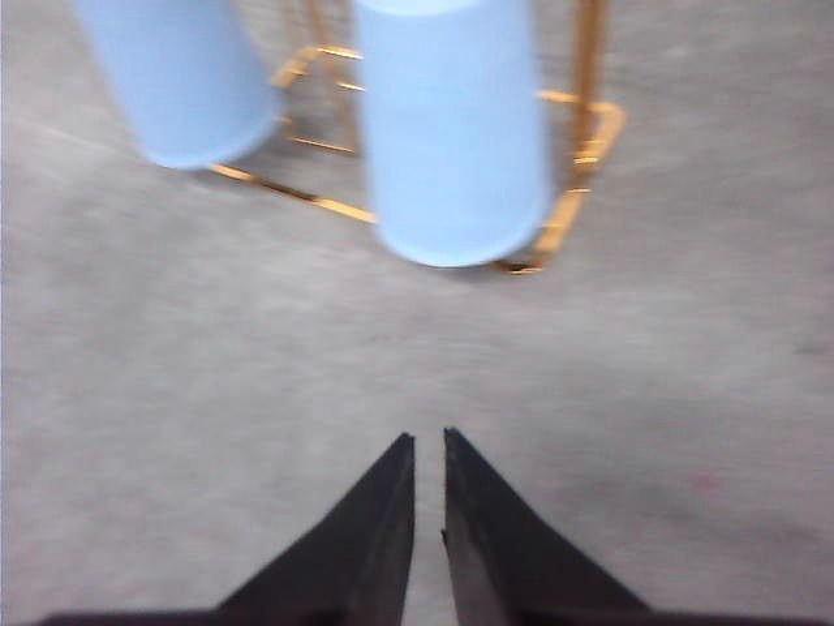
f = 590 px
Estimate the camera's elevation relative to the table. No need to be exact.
0.25 m
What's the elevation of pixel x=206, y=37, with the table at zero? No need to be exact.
0.10 m
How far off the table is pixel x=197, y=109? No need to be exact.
0.07 m
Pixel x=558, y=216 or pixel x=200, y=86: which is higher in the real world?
Pixel x=200, y=86
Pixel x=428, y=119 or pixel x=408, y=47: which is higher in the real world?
Pixel x=408, y=47
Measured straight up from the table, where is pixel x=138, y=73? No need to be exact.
0.09 m
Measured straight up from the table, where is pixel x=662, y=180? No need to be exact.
0.00 m
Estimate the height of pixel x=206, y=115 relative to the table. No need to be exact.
0.07 m
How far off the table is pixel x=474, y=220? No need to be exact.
0.06 m
